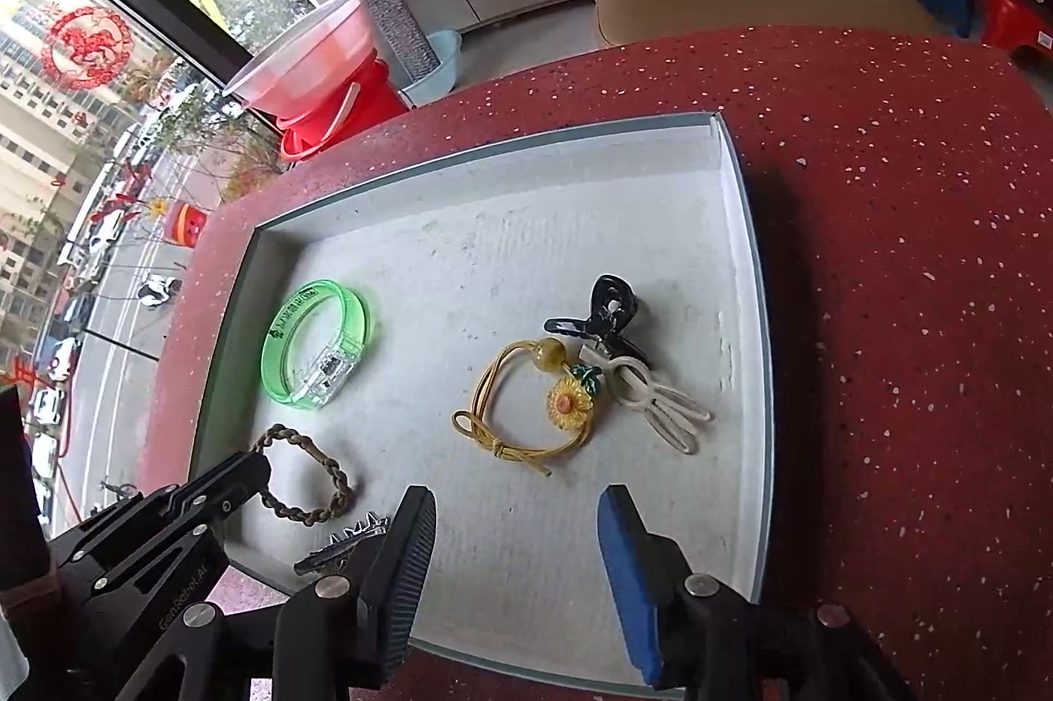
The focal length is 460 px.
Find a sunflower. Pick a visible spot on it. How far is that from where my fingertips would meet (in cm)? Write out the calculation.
Where the fingertips would meet: at (517, 510), depth ≈ 12.9 cm
Sunflower: at (570, 407), depth ≈ 16.9 cm
Forward = object depth - fingertip depth = 16.9 - 12.9 = 4.0 cm
Right of the fingertips ≈ 2.0 cm
Down from the fingertips ≈ -2.7 cm
Straight-line distance = √(forward² + right² + down²) = √(4.0² + 2.0² + (-2.7)²) = 5.2 cm
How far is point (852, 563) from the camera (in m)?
0.12
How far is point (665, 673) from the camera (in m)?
0.06
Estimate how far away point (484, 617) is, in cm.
16.8
